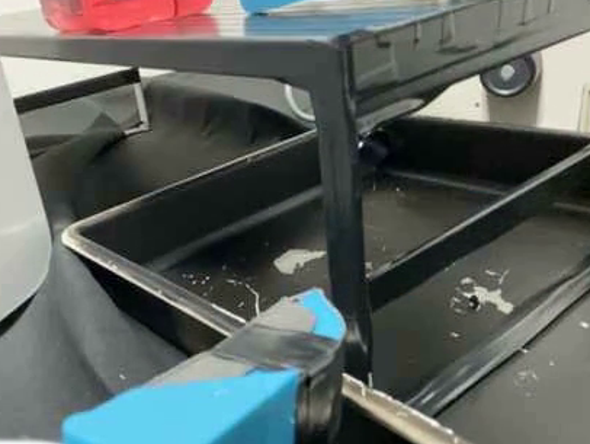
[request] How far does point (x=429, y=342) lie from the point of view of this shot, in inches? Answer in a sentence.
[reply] Measured from the camera, point (x=429, y=342) is 12.0 in away.
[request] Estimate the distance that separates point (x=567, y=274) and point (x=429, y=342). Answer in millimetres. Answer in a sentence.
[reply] The real-world distance between point (x=567, y=274) and point (x=429, y=342) is approximately 93 mm.
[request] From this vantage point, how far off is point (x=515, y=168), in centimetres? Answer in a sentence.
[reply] From the viewpoint of this photo, point (x=515, y=168) is 44.4 cm away.
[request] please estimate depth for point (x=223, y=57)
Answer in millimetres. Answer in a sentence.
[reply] Point (x=223, y=57) has a depth from the camera of 218 mm.
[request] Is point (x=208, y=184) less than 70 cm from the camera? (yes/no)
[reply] yes
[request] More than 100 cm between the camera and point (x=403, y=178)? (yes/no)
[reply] no
